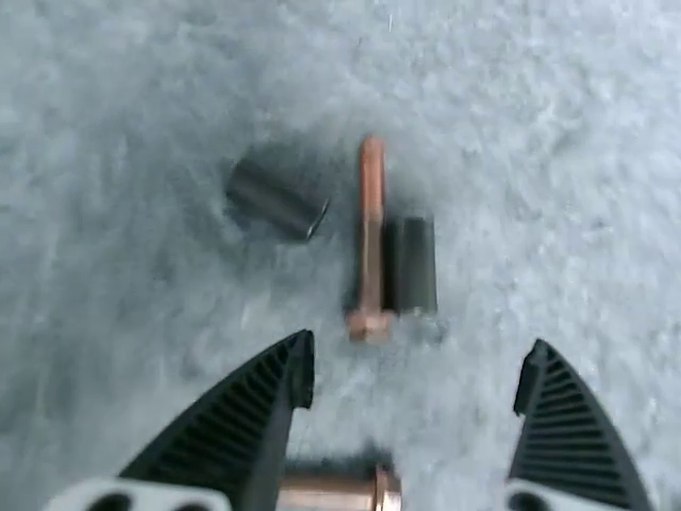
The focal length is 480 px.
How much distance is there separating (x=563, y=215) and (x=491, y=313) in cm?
5.2

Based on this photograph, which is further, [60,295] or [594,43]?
[594,43]

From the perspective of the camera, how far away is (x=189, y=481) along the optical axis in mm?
78

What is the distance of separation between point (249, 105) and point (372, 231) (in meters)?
0.068

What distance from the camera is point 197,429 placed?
89mm

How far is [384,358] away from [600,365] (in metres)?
0.086

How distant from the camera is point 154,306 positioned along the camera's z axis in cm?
16.9

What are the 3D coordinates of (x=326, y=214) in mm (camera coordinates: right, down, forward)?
(-10, -16, 183)

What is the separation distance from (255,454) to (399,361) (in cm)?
9.8

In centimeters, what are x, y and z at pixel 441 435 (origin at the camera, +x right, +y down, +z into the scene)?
(3.2, 6.5, 17.5)

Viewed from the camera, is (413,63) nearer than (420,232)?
No

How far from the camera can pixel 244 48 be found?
0.620 feet

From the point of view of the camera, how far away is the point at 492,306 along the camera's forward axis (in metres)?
0.186

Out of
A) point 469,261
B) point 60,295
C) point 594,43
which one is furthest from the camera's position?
point 594,43

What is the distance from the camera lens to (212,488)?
0.255 feet

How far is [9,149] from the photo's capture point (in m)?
0.170

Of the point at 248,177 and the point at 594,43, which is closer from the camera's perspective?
the point at 248,177

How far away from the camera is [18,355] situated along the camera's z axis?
0.160 meters

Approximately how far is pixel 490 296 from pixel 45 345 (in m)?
0.159

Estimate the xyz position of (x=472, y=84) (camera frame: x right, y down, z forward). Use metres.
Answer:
(0.050, -0.072, 0.201)

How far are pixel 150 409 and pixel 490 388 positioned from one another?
12.1 cm

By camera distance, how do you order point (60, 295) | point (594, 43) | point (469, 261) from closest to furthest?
point (60, 295) < point (469, 261) < point (594, 43)

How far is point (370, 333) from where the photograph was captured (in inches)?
6.83
